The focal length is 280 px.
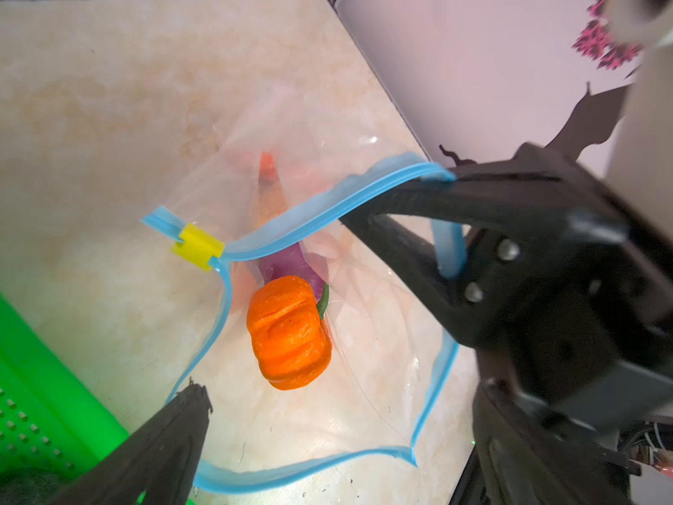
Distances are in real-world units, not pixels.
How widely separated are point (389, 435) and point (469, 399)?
149 mm

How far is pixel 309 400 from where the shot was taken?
312 millimetres

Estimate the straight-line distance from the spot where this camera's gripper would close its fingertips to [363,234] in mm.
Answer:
61

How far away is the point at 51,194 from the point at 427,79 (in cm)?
57.1

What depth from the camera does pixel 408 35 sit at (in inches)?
20.08

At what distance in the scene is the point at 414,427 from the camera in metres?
0.36

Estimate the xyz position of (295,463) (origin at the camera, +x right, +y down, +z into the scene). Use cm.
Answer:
(-4.1, 19.6, 29.0)

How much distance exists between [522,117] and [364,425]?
19.37 inches

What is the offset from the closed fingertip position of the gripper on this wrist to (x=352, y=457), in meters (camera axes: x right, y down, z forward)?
(0.018, 0.157, 0.213)

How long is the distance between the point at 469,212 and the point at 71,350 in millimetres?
308

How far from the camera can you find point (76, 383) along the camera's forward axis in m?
0.16

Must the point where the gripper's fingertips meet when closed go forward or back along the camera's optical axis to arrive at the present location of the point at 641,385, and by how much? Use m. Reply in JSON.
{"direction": "back", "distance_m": 0.020}

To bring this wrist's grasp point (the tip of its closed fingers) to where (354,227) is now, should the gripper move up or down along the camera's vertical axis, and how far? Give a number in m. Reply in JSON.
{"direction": "up", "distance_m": 0.057}

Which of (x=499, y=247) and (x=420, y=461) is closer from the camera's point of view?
(x=499, y=247)

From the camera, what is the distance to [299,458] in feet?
0.96

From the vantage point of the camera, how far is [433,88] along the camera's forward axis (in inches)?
20.63

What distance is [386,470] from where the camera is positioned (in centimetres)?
33.3

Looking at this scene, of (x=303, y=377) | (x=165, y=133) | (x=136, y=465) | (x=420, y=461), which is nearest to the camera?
(x=136, y=465)

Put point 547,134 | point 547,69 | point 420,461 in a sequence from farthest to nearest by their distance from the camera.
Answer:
point 547,134, point 547,69, point 420,461

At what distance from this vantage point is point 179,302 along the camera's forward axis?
0.908ft

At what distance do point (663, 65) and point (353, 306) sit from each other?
1.050 feet

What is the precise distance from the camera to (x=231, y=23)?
1.284ft

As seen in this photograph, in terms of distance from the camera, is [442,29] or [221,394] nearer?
[221,394]

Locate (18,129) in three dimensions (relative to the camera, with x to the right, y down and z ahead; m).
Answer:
(-0.287, -0.103, 0.250)

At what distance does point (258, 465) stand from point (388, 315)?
21.4 centimetres

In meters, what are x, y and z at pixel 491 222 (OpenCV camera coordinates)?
(0.052, -0.010, 0.095)

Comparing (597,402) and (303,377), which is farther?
(303,377)
